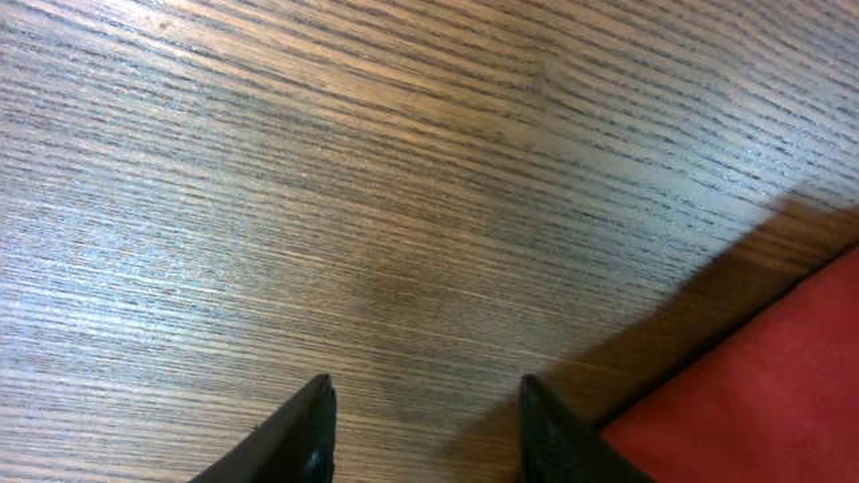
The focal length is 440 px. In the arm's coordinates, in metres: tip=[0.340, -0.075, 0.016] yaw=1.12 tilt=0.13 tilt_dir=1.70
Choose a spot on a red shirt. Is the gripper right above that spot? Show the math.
Red shirt: pixel (765, 389)
Going straight down, the gripper lands at: (416, 326)
Error right in the picture: about 0.096 m
Error up in the picture: about -0.014 m
Picture right, in the arm's axes = (cos(yaw), sin(yaw)) = (cos(1.12), sin(1.12)) = (0.436, 0.900)
Picture up, in the arm's axes = (-sin(yaw), cos(yaw)) = (-0.900, 0.436)
Move = error right * picture right + error up * picture up = 0.096 * (0.436, 0.900) + (-0.014) * (-0.900, 0.436) = (0.054, 0.080) m
Target = tip + move = (0.340, -0.075) + (0.054, 0.080) = (0.394, 0.005) m
Distance to move = sqrt(0.054^2 + 0.080^2) = 0.097 m
Lined up (within 0.02 m)? 0.097 >= 0.02, so no
